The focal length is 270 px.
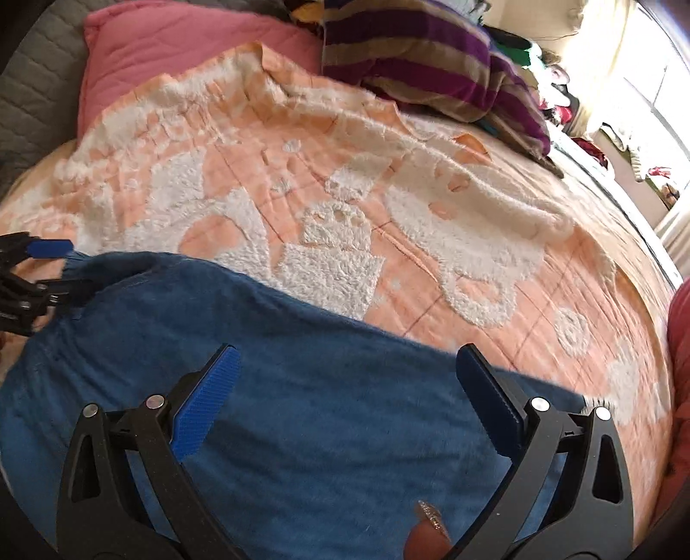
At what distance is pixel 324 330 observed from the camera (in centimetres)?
15.7

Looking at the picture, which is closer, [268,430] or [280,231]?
[268,430]

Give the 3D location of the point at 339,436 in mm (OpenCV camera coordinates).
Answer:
(-3, 87, 124)

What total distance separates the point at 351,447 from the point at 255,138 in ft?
1.06

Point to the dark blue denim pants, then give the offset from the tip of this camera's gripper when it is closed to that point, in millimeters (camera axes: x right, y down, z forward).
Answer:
(301, 388), offset (-25, 26, 7)

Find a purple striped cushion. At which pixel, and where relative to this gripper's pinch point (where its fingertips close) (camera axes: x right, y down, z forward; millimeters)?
(431,65), offset (140, -377, 185)

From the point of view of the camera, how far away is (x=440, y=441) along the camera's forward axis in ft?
0.42

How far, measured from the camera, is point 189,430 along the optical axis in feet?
0.20

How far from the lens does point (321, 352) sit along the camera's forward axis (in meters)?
0.15

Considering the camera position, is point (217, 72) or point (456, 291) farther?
point (217, 72)

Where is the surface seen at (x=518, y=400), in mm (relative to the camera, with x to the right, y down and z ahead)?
(55, 40, 64)

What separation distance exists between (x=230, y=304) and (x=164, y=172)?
0.683 ft

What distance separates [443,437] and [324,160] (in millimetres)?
276

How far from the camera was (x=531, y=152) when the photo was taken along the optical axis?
403 mm

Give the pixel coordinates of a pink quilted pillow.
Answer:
(181, 56)

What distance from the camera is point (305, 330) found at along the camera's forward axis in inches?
6.07

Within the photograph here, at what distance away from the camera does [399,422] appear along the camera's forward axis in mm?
134

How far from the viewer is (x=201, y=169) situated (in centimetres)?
23.8

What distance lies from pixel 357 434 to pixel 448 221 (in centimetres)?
20.8
